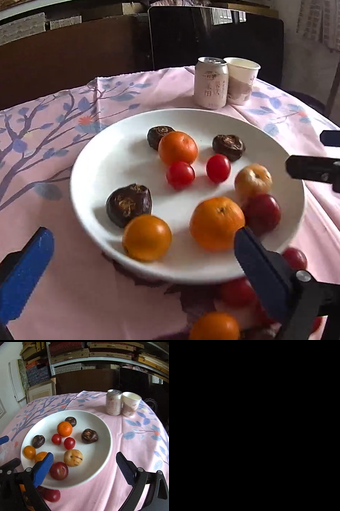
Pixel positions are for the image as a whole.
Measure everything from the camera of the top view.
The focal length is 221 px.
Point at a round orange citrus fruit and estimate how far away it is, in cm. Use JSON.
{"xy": [146, 237], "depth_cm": 15.5}
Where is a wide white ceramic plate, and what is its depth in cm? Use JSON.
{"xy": [89, 183], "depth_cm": 22.9}
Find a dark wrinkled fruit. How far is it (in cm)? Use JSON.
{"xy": [128, 205], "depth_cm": 19.6}
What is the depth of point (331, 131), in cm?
17.2
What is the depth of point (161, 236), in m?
0.16
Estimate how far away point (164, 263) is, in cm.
16.4
